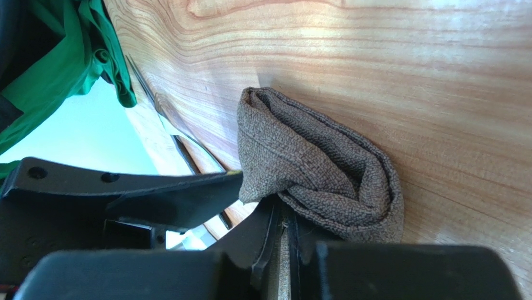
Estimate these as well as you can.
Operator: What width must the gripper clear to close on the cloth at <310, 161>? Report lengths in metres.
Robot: 0.035 m
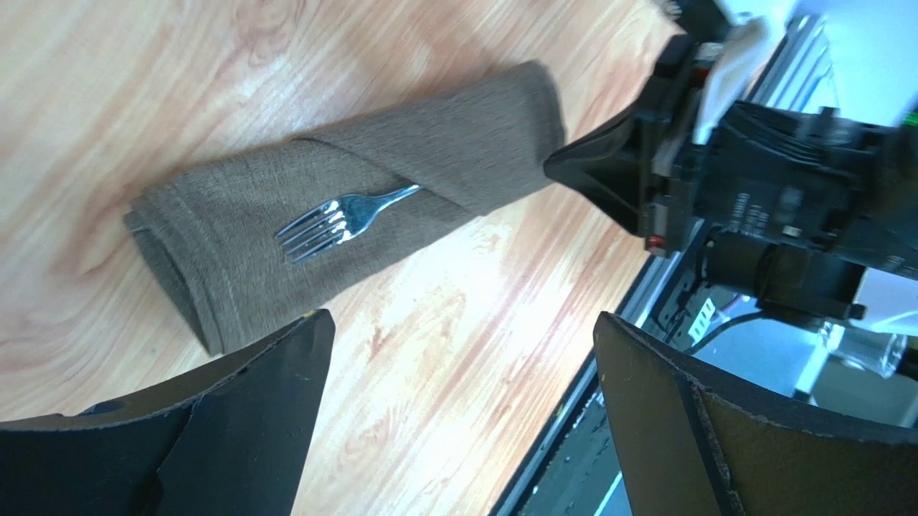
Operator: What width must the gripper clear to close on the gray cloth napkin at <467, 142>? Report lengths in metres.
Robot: 0.083 m
